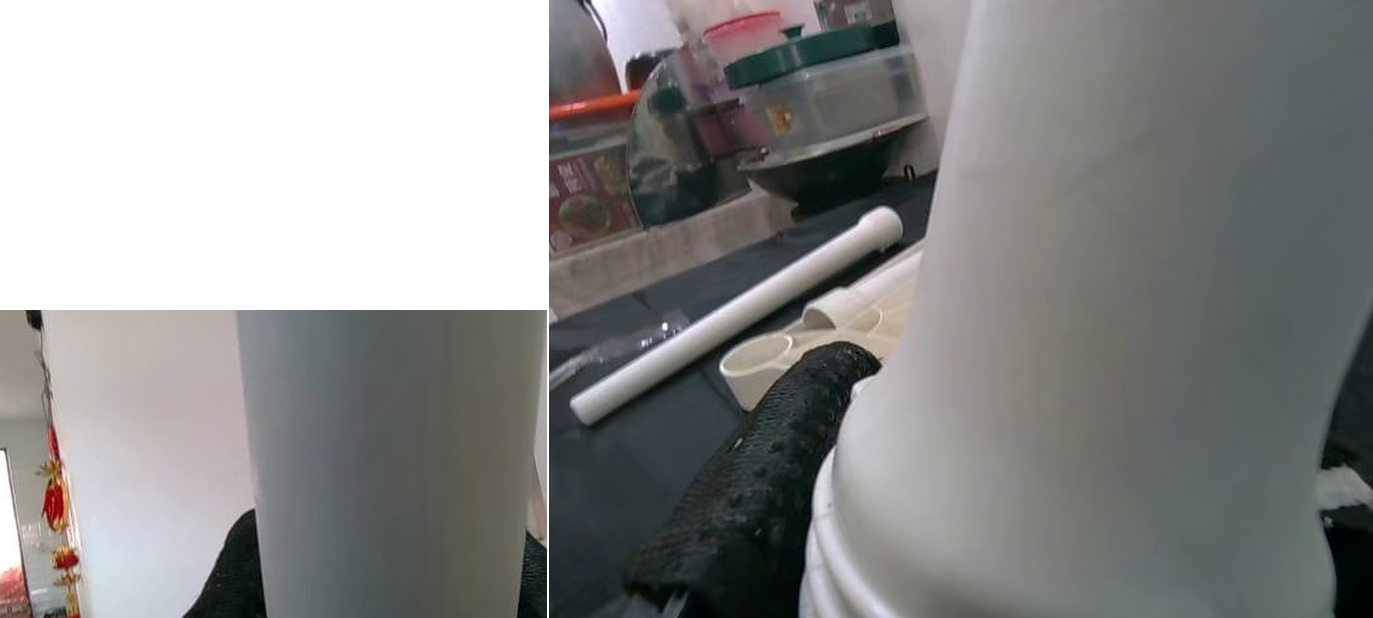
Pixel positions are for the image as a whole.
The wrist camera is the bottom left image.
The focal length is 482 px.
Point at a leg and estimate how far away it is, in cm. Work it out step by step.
Pixel: (390, 491)
Edge pixels: (256, 513), (525, 513)
Apparent size = 525 − 256 = 269 px
Physical size ≈ 3.3 cm
Depth = focal length × physical size ÷ apparent size = 482 × 3.3 ÷ 269 = 5.9 cm
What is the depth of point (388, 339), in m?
0.059
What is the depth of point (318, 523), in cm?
5.4
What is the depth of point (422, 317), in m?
0.059
